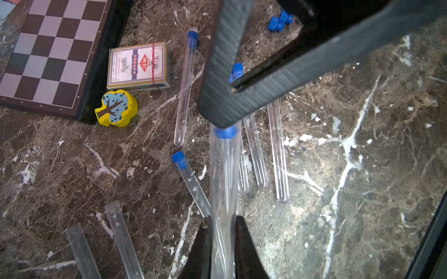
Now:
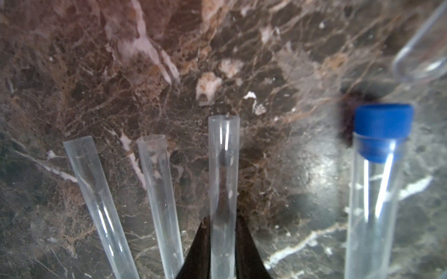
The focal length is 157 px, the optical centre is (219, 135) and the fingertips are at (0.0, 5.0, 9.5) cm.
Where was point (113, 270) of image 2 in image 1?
out of view
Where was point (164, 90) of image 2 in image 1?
[114, 182]
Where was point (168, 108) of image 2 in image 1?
[117, 188]
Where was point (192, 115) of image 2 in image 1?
[127, 186]
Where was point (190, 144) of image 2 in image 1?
[129, 199]
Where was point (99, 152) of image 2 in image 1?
[84, 231]
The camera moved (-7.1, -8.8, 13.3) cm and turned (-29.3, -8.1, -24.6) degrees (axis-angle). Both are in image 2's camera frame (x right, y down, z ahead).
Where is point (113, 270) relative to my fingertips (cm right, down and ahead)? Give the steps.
Match in image 1: out of view, so can't triangulate
Depth by eye ≈ 14.4 cm
Right of the camera ≈ -9.8 cm
Down from the camera ≈ 11.7 cm
Offset = (right, down, depth) - fingertips = (-9.8, 11.7, 14.4) - (0.0, 5.0, 9.5) = (-9.8, 6.7, 4.9) cm
Between the fingers? no
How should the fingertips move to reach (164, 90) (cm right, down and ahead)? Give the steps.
Match in image 1: (114, 182)
Lens distortion: small, but non-square pixels can throw off triangulation
Depth by eye ≈ 8.9 cm
Right of the camera = (x - centre x) · depth / focal length = (164 - 219) · 8.9 / 157 = -3.1 cm
Down from the camera = (y - centre y) · depth / focal length = (90 - 135) · 8.9 / 157 = -2.6 cm
Offset = (right, down, depth) - fingertips = (-3.1, -2.6, 8.9) - (0.0, 5.0, 9.5) = (-3.1, -7.6, -0.6) cm
Between the fingers? no
